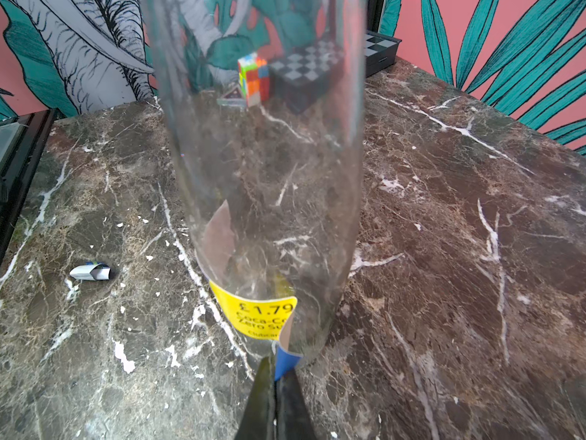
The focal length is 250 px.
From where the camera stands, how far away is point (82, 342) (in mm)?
203

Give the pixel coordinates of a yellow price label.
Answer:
(254, 312)

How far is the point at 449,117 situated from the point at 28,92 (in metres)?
0.750

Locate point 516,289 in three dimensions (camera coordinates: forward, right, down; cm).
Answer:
(23.6, 19.8, 5.8)

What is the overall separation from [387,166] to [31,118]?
2.141 feet

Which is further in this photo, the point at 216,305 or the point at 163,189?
the point at 163,189

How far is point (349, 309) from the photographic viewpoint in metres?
0.224

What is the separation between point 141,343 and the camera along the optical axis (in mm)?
203

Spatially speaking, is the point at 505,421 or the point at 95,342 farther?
the point at 95,342

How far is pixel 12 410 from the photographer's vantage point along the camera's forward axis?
17.1cm

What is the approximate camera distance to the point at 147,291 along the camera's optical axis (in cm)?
23.3

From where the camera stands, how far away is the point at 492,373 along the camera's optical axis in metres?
0.196

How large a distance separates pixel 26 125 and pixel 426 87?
74.3 cm

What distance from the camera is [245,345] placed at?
204 millimetres

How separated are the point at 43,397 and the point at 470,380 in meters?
0.333

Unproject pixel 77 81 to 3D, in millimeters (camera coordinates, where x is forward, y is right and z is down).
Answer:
(454, -425, -254)

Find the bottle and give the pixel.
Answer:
[263,152]

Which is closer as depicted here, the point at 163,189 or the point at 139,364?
the point at 139,364

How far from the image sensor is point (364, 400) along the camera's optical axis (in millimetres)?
183
